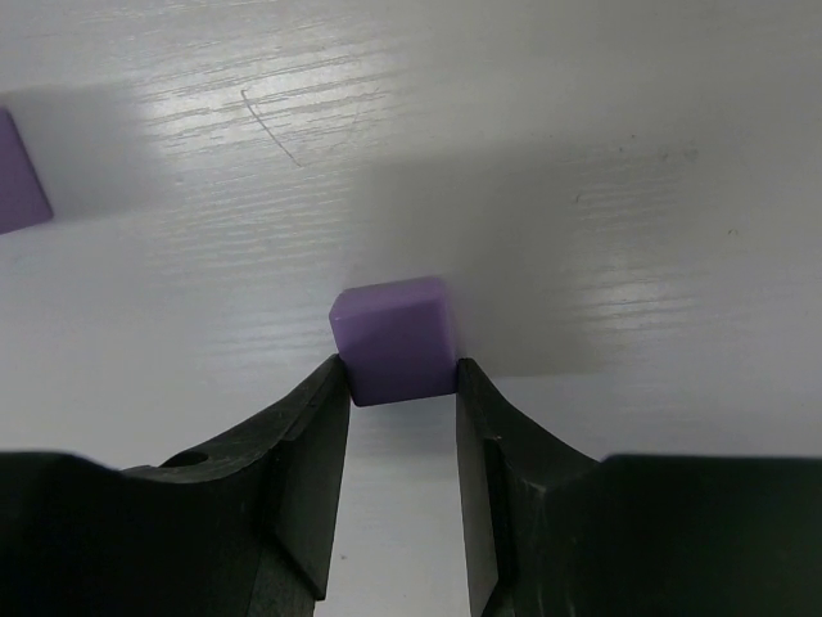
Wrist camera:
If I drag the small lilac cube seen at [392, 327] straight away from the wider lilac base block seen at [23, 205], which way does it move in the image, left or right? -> right
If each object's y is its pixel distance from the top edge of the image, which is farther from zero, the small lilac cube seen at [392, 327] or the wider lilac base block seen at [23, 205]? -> the small lilac cube
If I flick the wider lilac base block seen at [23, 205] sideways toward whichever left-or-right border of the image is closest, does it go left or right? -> left
